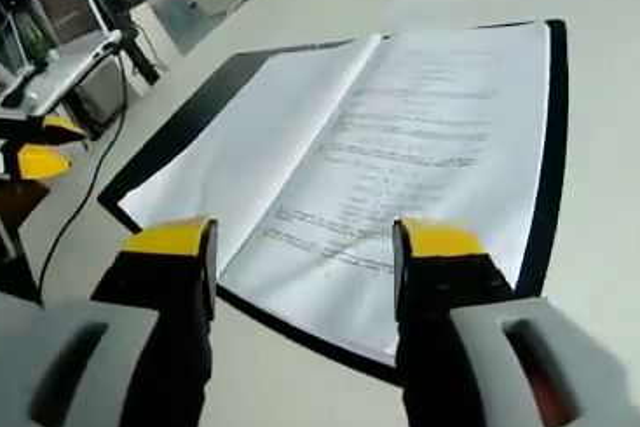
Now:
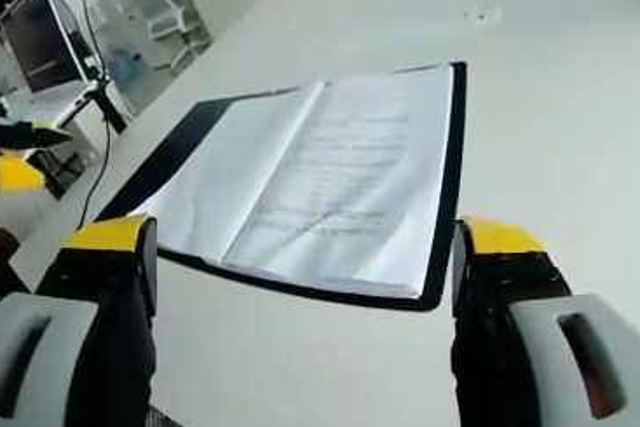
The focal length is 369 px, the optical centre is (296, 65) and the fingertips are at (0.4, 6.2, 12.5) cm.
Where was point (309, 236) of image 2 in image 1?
[336, 265]
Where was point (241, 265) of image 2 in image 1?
[241, 289]
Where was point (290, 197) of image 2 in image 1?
[320, 200]
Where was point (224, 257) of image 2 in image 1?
[222, 272]
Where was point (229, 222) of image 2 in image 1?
[236, 223]
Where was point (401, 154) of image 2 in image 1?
[482, 146]
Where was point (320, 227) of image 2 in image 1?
[352, 253]
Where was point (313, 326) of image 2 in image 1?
[322, 393]
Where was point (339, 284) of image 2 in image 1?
[366, 348]
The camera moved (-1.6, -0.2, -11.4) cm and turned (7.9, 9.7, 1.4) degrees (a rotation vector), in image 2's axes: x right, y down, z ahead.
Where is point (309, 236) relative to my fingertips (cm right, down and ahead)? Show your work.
Match in image 1: (336, 265)
Lens distortion: large, but it mostly cancels out here
Corrected for the turn = (336, 265) rotated by (-7.9, -9.7, -1.4) degrees = (280, 335)
Shift in y = 335 - 236 = 99 px
Pixels from centre = 335 - 65 = 270 px
Depth = (focal length · move down - pixels from centre · move ahead) / shift = (369 · (-0.2) - 270 · (-11.4)) / 99 = (-73.8 - (-3078)) / 99 = 3004.2 / 99 = 30.3 cm
Right of the camera ≈ 1.2 cm
Down from the camera ≈ 15.2 cm
Offset = (right, down, depth) - fingertips = (1.2, 15.2, 30.3) - (0.4, 6.2, 12.5) = (0.8, 9.0, 17.8) cm
Is that point where the fingertips would close? no
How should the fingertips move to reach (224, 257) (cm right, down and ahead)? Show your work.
Match in image 1: (222, 272)
Lens distortion: large, but it mostly cancels out here
Corrected for the turn = (222, 272) rotated by (-7.9, -9.7, -1.4) degrees = (150, 362)
Shift in y = 362 - 257 = 105 px
Pixels from centre = 362 - 65 = 297 px
Depth = (focal length · move down - pixels from centre · move ahead) / shift = (369 · (-0.2) - 297 · (-11.4)) / 105 = (-73.8 - (-3385.8)) / 105 = 3312 / 105 = 31.5 cm
Right of the camera ≈ -7.0 cm
Down from the camera ≈ 18.4 cm
Offset = (right, down, depth) - fingertips = (-7.0, 18.4, 31.5) - (0.4, 6.2, 12.5) = (-7.4, 12.2, 19.0) cm
Is that point where the fingertips would close? no
